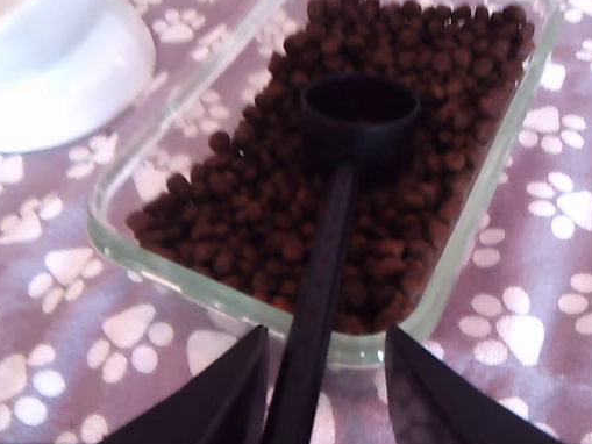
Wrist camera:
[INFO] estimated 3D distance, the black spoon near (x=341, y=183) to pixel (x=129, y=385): 11 cm
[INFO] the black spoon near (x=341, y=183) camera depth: 17 cm
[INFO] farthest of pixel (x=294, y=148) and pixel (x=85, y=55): pixel (x=85, y=55)
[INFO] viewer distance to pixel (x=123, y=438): 8 cm
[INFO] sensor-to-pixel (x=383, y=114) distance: 20 cm
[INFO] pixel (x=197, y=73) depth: 20 cm
